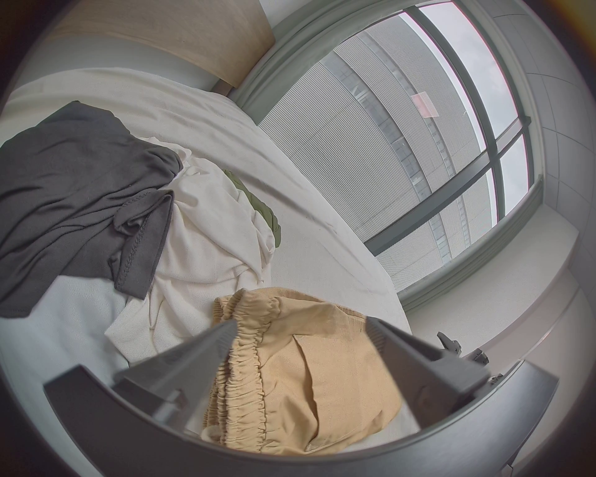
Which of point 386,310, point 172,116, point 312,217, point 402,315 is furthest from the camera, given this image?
point 402,315

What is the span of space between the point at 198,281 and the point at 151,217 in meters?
0.068

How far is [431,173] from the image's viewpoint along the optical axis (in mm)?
1016

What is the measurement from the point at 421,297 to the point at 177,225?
7.061 feet

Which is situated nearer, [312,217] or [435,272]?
[312,217]

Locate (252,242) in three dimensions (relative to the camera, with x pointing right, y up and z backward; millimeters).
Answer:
(-50, -5, -175)

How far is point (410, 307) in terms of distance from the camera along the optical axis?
5.189 ft

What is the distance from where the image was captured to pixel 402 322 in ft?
2.623

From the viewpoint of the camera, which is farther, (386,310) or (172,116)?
(386,310)

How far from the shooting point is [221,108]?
50.8 cm

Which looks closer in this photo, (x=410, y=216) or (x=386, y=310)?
(x=386, y=310)

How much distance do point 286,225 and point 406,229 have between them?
124.0 centimetres

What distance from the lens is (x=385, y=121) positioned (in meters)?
0.869

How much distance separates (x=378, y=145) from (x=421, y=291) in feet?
5.033

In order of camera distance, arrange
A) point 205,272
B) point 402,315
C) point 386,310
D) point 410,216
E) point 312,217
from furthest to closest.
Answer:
point 410,216 > point 402,315 > point 386,310 > point 312,217 > point 205,272

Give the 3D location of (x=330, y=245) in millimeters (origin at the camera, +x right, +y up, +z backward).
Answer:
(109, -23, -522)

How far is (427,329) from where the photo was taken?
1348 millimetres

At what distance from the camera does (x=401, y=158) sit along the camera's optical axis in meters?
1.007

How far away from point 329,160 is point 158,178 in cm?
111.7

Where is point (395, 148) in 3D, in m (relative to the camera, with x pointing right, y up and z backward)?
(0.720, 0.658, -0.971)

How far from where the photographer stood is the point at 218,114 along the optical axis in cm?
44.8

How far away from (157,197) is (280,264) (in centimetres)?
20.5

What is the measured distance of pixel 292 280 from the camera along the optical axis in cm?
27.6
